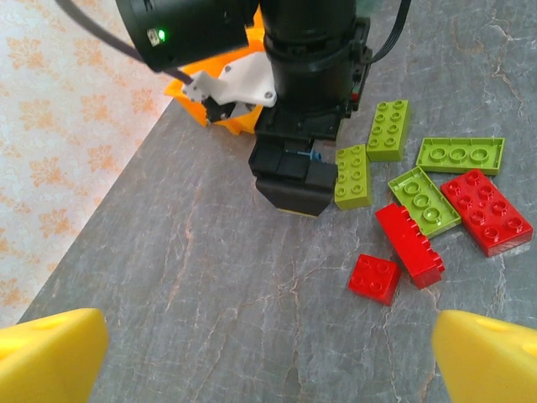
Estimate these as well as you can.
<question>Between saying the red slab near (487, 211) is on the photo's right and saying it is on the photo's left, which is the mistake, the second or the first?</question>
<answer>the second</answer>
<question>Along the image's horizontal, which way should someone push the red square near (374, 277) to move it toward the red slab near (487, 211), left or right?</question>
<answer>right</answer>
